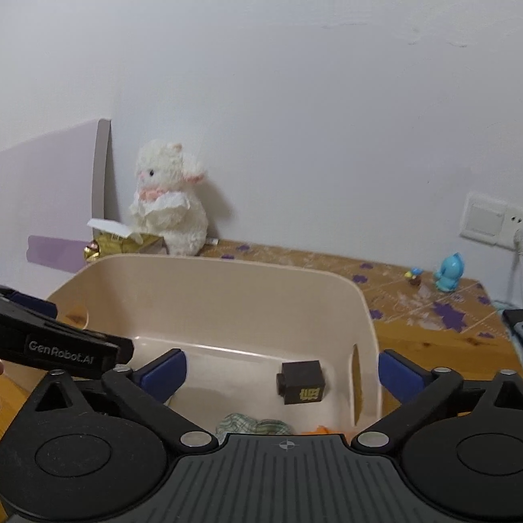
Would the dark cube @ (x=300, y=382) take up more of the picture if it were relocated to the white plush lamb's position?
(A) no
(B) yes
A
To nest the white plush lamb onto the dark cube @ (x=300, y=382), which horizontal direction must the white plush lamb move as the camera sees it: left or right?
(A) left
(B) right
B
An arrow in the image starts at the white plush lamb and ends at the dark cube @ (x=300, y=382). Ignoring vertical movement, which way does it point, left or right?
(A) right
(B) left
A
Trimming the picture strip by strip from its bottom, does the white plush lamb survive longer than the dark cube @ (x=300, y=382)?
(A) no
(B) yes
B
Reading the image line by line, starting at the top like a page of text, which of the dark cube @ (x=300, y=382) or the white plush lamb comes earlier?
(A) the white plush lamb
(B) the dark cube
A
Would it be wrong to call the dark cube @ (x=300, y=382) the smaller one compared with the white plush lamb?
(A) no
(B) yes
A
